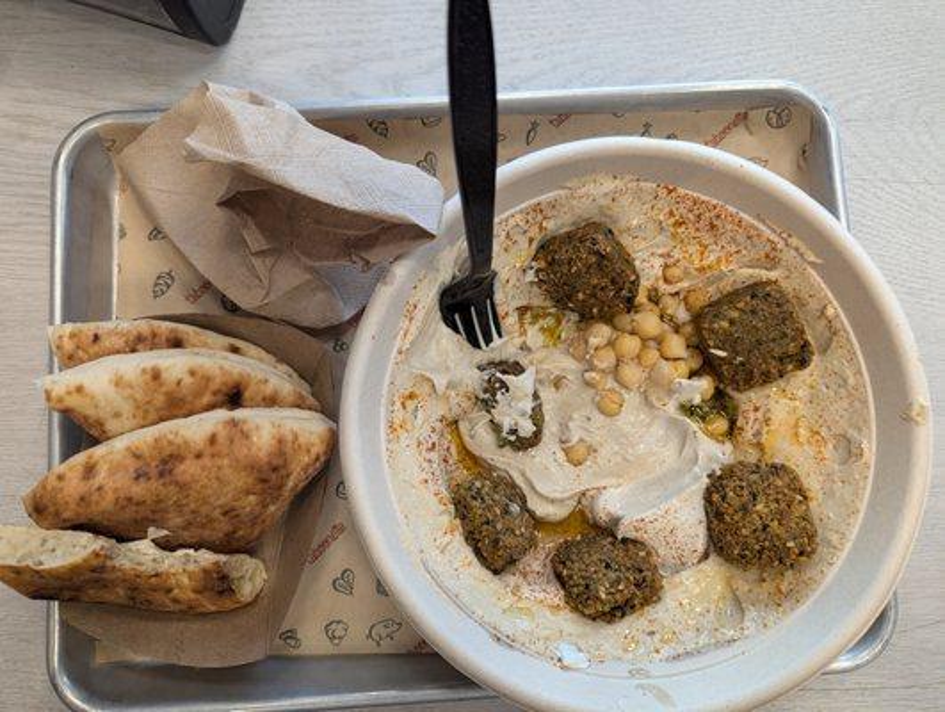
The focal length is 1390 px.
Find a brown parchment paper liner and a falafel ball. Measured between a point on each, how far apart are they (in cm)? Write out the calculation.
Brown parchment paper liner: pixel (424, 145), depth ≈ 57.3 cm
Falafel ball: pixel (760, 515), depth ≈ 53.3 cm
Offset across the image ≈ 19.7 cm
Depth offset = 57.3 − 53.3 = 4.0 cm
Straight-line distance = √(offset across the image² + depth offset²) = √(19.7² + 4.0²) = 20.1 cm
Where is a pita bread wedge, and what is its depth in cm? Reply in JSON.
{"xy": [191, 479], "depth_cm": 50.7}
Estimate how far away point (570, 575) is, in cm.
53.8
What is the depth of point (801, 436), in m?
0.550
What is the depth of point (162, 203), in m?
0.553
